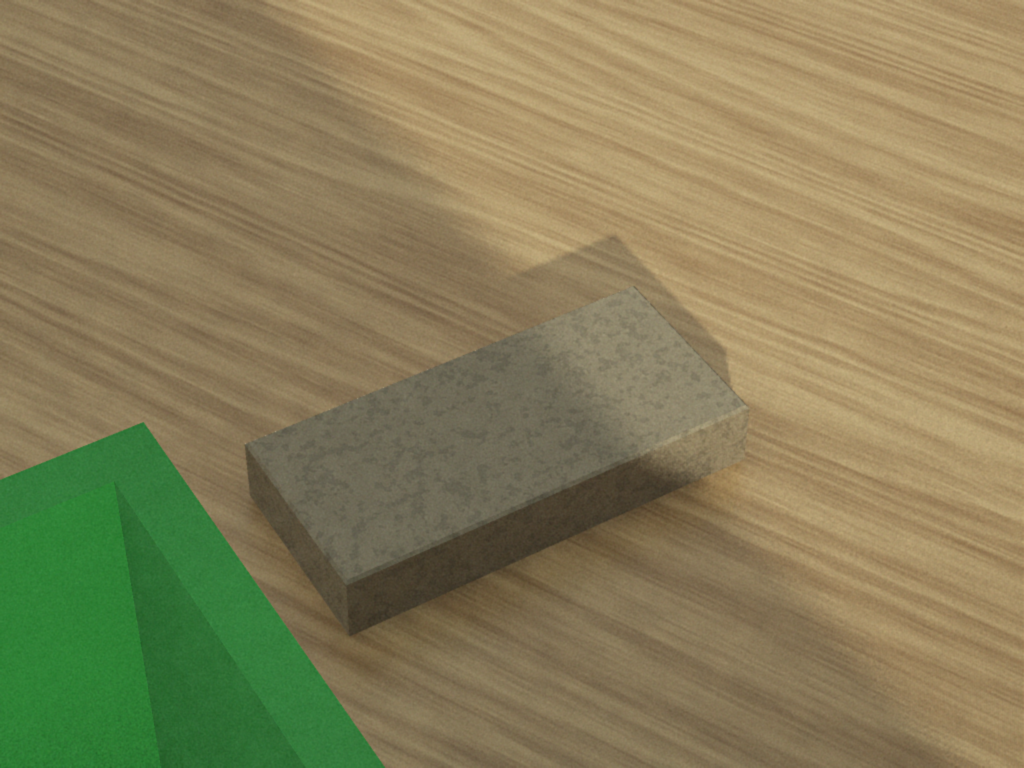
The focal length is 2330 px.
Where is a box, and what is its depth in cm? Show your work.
Pixel: (493, 456)
Endpoints: (285, 545), (702, 358)
Span in the image = sqrt((702 - 285)**2 + (545 - 358)**2) = 457 px
Actual span ~ 11.6 cm
Distance from the camera = focal length * actual span / span in the image = 2330 * 11.6 / 457 = 59.1 cm
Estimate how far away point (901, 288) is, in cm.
64.1
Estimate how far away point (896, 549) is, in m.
0.57
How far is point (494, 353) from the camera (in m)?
0.59
